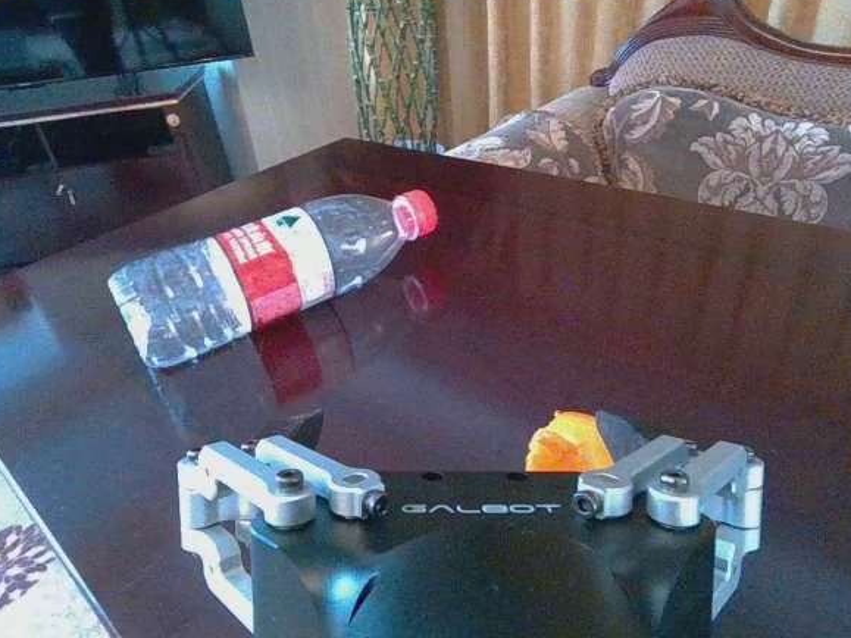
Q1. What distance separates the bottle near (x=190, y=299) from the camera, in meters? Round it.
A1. 0.31 m

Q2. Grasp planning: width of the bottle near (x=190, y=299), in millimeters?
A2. 60 mm

